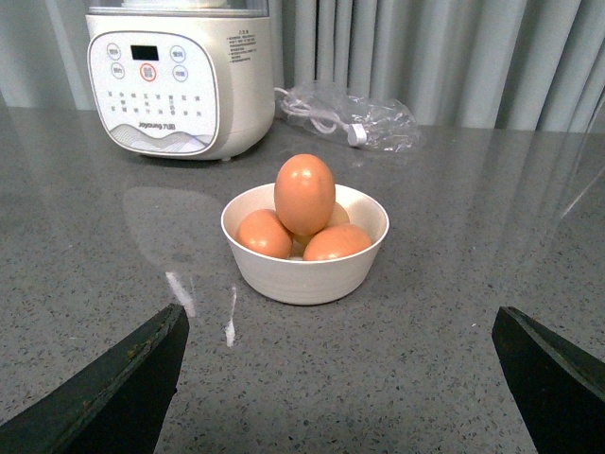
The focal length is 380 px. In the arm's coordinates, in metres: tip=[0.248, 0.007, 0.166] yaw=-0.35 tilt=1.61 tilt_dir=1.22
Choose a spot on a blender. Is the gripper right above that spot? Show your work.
Blender: at (181, 85)
Spot straight below the gripper: below the image
Gap right in the image ≈ -0.138 m
Gap up in the image ≈ 0.349 m
Image right, in the arm's axes = (cos(yaw), sin(yaw)) = (cos(-0.35), sin(-0.35)) = (0.939, -0.343)
Image up, in the arm's axes = (-sin(yaw), cos(yaw)) = (0.343, 0.939)
Move = gap right × image right + gap up × image up = -0.138 × (0.939, -0.343) + 0.349 × (0.343, 0.939) = (-0.010, 0.375) m
Target = tip + move = (0.248, 0.007) + (-0.010, 0.375) = (0.238, 0.382) m
Length of the move = √((-0.010)² + 0.375²) = 0.375 m
Lined up (within 0.02 m)? 0.375 ≥ 0.02, so no
